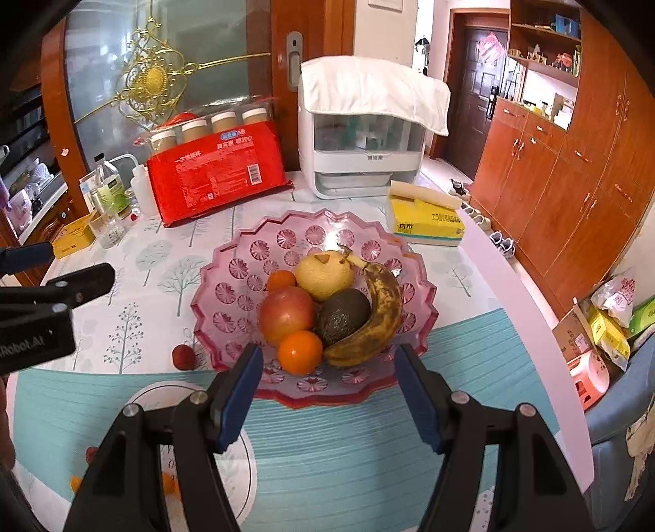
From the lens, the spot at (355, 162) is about 436 mm away.
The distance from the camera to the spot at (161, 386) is 245 mm.
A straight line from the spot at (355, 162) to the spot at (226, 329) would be 369 mm long.
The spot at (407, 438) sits 222 mm from the camera.
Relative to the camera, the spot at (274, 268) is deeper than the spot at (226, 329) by 90 mm.
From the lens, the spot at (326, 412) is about 244 mm away.
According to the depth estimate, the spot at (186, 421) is 59 mm from the camera.
